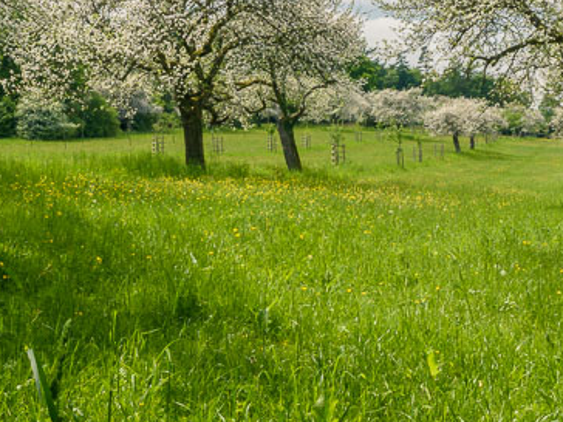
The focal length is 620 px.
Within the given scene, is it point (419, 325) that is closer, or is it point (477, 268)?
point (419, 325)

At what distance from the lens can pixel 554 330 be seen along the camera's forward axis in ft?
18.7

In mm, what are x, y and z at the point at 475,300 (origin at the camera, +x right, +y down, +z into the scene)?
(1752, 746, 6414)

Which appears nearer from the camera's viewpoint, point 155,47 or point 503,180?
point 155,47

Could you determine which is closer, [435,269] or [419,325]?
[419,325]

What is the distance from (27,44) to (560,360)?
611 inches

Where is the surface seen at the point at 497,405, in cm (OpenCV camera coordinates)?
(120, 106, 412)

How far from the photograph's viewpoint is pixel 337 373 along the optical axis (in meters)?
4.20

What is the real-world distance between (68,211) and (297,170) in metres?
18.1

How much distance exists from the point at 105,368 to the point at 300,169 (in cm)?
2378

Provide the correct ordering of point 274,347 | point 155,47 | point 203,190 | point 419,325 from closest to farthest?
point 274,347 → point 419,325 → point 203,190 → point 155,47

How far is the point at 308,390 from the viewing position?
12.8 ft

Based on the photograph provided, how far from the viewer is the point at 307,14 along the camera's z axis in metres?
20.5

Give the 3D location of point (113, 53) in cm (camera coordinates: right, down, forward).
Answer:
(-591, -554, 2028)

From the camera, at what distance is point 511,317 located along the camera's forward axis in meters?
6.01

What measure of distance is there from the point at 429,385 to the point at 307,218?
613 cm

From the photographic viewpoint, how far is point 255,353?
14.6 feet

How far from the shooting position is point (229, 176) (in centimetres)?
1997

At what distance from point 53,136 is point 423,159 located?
34766 millimetres

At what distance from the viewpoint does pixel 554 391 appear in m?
4.27

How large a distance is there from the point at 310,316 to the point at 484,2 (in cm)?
1448

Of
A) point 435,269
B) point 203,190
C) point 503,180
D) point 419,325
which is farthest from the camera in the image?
point 503,180

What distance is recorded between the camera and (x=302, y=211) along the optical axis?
11.3 m
